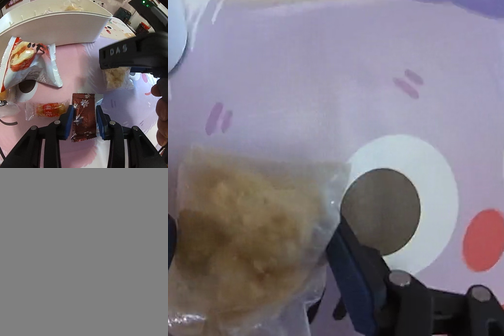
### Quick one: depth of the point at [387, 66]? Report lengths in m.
0.138m

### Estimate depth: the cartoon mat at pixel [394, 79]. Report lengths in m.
0.138m

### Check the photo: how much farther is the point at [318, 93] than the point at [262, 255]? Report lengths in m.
0.031m

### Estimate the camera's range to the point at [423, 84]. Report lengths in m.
0.141m

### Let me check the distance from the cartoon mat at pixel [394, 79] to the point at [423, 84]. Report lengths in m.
0.016m

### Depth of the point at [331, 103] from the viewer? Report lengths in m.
0.133m

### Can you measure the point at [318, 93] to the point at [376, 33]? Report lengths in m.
0.045m

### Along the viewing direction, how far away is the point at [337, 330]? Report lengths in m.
0.129m

